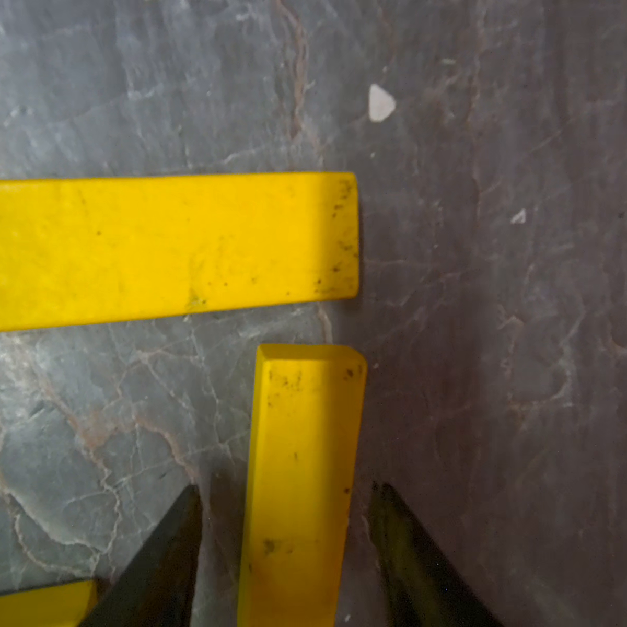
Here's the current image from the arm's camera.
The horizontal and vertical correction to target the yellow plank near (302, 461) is 0.4 centimeters right and 1.8 centimeters up.
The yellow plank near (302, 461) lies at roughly 8.6 centimeters from the camera.
